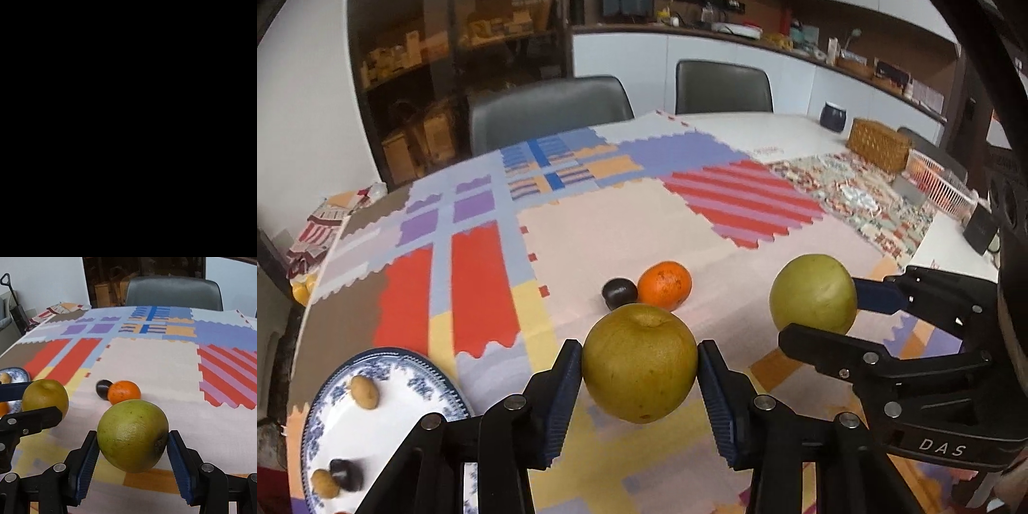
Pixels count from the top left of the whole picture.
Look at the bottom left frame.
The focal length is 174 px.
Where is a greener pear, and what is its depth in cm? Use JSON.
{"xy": [133, 435], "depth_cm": 8.8}
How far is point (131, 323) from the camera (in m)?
0.46
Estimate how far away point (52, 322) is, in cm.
56.8
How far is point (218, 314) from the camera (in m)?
0.49
